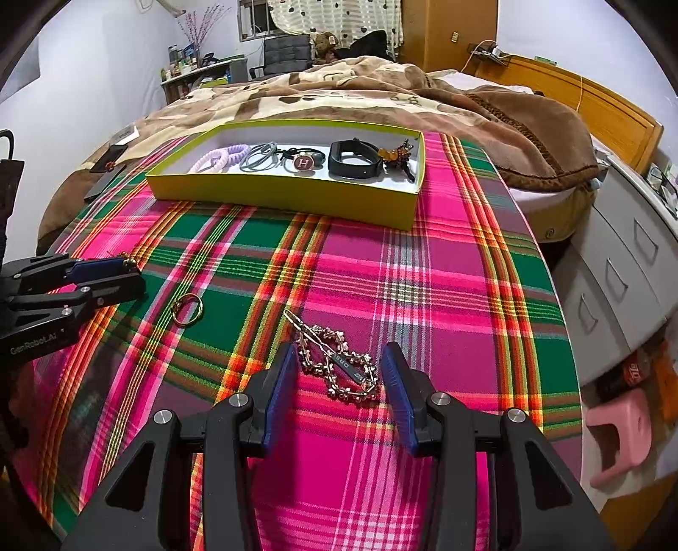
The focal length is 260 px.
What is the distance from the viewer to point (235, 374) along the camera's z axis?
0.12 m

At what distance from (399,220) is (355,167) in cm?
7.7

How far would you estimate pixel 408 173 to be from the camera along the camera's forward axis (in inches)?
9.17

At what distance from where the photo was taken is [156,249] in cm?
18.2

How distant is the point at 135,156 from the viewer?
530 millimetres

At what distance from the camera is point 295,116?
567mm

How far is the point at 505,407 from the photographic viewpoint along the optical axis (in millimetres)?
104

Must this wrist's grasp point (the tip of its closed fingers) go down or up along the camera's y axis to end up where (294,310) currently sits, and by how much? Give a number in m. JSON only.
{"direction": "up", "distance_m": 0.022}

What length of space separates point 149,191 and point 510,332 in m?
0.39

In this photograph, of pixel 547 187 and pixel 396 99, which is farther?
pixel 396 99

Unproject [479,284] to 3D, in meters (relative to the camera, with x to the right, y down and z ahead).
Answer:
(0.094, 0.000, 0.153)

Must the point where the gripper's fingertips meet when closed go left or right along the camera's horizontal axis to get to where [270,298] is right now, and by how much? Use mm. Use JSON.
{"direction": "left", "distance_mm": 40}

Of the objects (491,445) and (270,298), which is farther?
(270,298)

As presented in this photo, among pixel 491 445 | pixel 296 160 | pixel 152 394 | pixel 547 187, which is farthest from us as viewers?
pixel 547 187

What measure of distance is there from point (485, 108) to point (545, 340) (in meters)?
0.88

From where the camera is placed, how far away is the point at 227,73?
1586 mm

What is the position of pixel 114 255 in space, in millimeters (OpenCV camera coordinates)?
(-214, -27, 181)

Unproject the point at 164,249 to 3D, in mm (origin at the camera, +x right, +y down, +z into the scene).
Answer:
(-144, -29, 181)

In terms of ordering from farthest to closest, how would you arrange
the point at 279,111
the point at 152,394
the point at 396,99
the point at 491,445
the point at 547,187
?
the point at 396,99 → the point at 279,111 → the point at 547,187 → the point at 152,394 → the point at 491,445

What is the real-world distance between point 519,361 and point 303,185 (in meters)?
0.18

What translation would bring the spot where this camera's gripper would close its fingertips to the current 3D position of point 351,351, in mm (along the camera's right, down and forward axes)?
(6, -3, 0)

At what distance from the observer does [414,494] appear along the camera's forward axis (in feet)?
0.27

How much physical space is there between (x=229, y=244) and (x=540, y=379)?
22.6cm

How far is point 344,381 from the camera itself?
0.12 metres

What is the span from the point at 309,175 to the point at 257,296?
14.2 cm

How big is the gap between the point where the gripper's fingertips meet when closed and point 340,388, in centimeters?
1.8
